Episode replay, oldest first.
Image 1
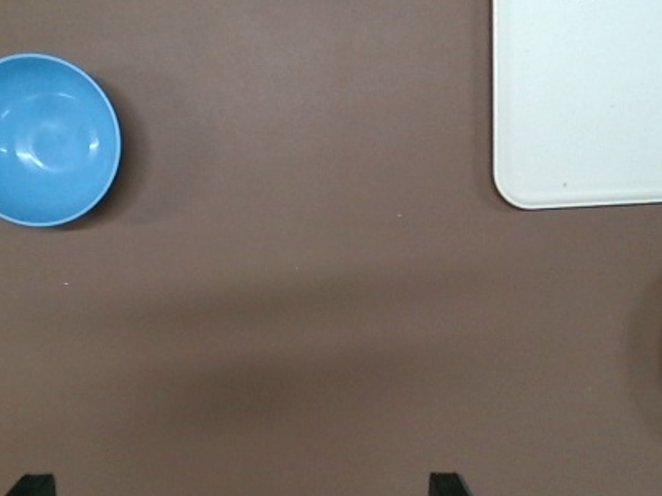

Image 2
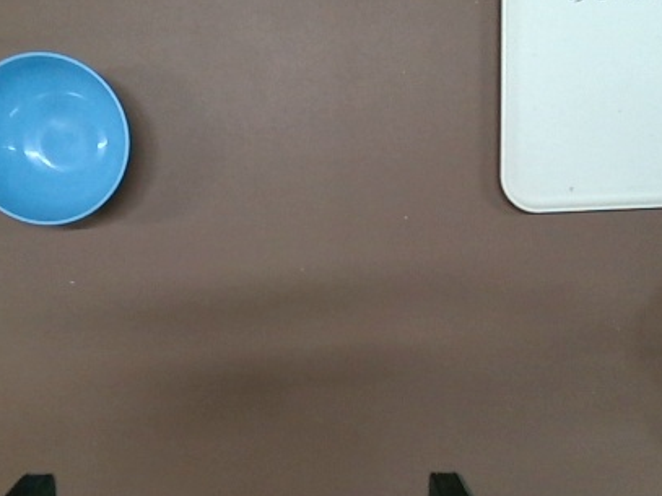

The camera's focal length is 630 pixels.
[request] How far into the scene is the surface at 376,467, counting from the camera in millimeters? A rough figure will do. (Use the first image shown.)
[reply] The z-distance from the camera to the surface at 376,467 is 590 mm.
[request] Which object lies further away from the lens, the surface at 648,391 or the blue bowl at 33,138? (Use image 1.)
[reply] Between the surface at 648,391 and the blue bowl at 33,138, the one lying at greater depth is the surface at 648,391.
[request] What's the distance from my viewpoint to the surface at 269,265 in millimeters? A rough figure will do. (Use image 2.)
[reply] Relative to the camera, the surface at 269,265 sits at a depth of 556 mm.
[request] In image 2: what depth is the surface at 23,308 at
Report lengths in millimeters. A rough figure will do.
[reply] From the lens, the surface at 23,308 is about 542 mm away.
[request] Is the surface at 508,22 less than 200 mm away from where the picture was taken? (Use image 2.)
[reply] nope
